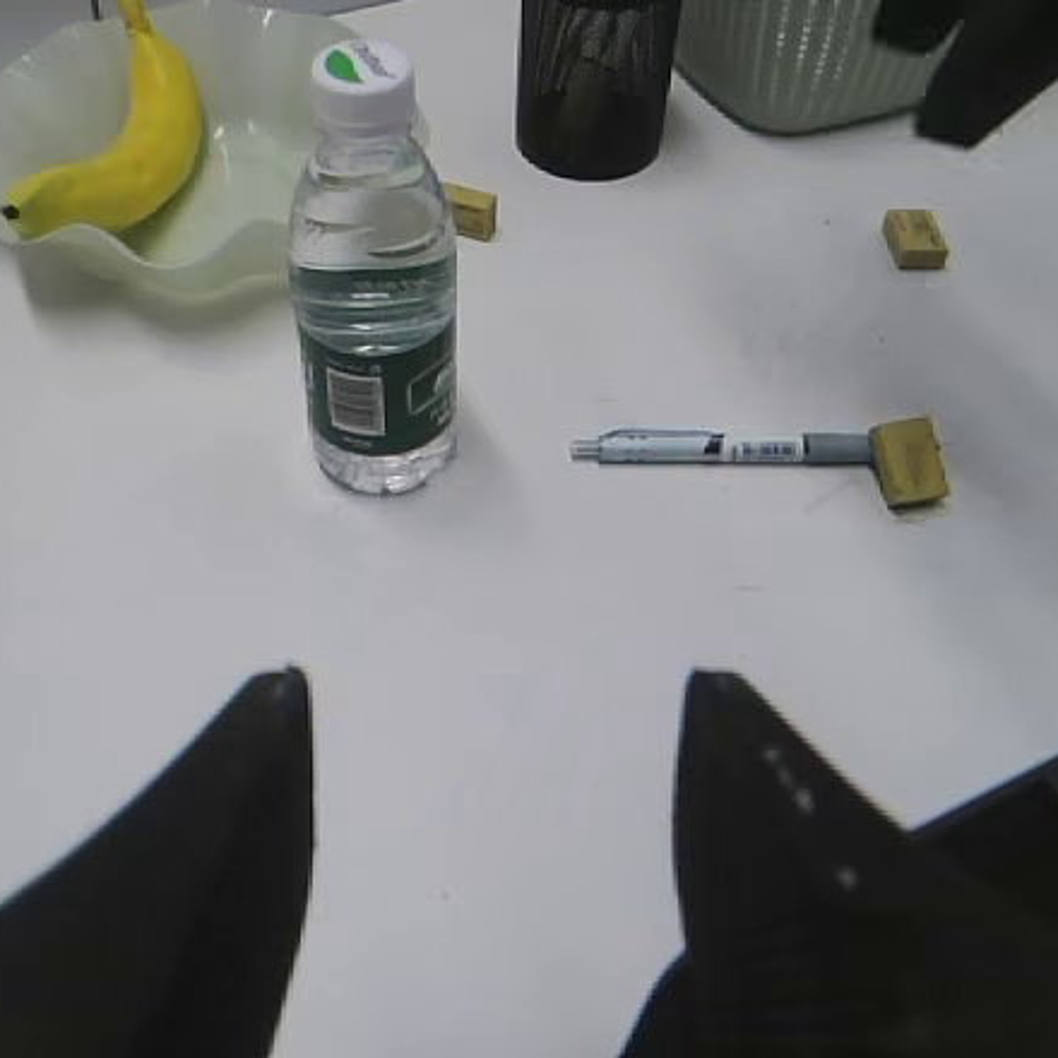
Give your best guess for how wide the bottle is.
A: 0.8 cm
B: 5.6 cm
C: 1.5 cm
D: 2.9 cm
B: 5.6 cm
how far away is the basket from the camera in this shot
A: 101.6 cm
B: 60.4 cm
C: 170.9 cm
B: 60.4 cm
